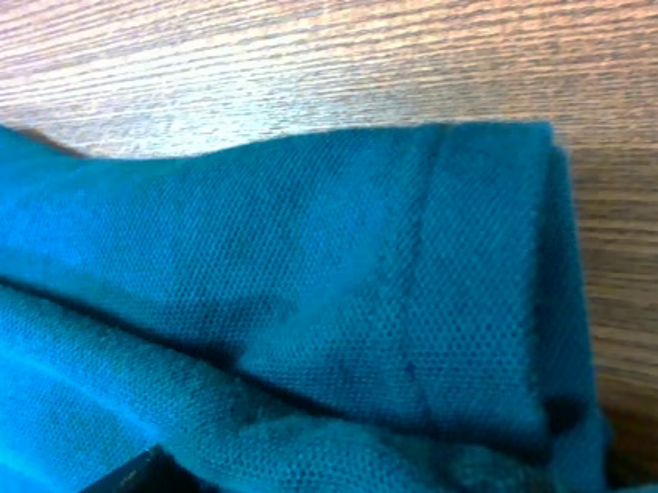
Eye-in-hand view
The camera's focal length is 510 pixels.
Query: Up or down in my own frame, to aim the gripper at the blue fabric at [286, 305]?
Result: up
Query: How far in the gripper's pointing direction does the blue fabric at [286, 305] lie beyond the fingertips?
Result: 0.7 centimetres
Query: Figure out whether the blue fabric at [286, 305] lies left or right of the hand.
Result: left
